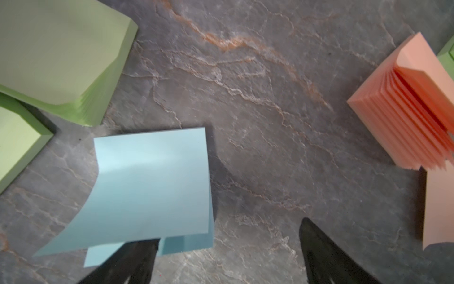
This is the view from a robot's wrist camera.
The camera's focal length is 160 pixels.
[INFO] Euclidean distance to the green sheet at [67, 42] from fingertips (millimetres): 151
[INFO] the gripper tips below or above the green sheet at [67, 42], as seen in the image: below
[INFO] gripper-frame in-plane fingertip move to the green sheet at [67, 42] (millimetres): left by 106, then up by 93
